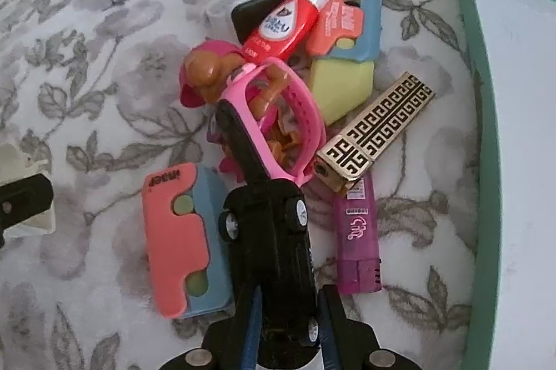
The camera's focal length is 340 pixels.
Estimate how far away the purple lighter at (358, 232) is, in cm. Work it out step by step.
Real size ≈ 1.8 cm
Endpoints: (336, 234), (377, 232)
Apparent size = √((377 − 336)² + (234 − 232)²) = 41 px
Distance = focal length × real size ÷ apparent size = 340 × 1.8 ÷ 41 = 14.9 cm
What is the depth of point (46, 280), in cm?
16.6
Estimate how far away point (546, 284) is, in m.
0.132
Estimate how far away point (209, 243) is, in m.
0.143
